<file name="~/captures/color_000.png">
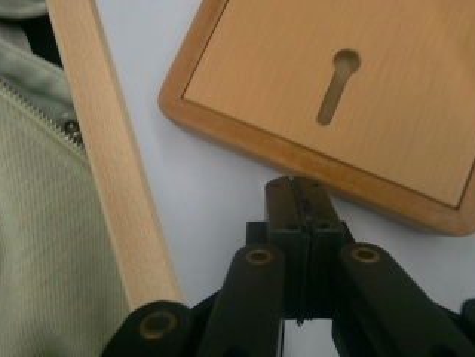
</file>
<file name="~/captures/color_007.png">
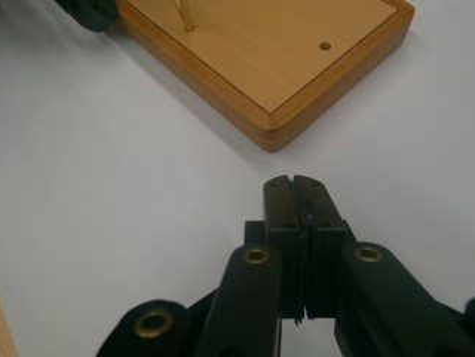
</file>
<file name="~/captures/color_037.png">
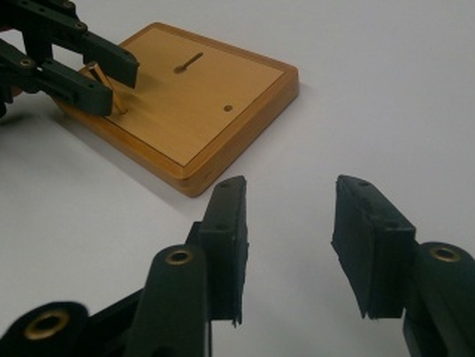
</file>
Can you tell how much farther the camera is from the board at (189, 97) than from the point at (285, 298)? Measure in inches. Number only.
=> 2.9
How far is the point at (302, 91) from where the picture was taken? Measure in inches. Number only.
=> 9.7
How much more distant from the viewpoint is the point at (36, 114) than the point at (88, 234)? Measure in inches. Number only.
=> 3.3
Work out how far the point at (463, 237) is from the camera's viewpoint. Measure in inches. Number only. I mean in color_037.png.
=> 6.3
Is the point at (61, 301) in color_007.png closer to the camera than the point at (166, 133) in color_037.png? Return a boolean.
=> true
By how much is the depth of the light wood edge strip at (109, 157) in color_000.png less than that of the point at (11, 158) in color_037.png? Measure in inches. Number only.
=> 4.1
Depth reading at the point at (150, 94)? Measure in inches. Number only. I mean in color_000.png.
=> 5.9
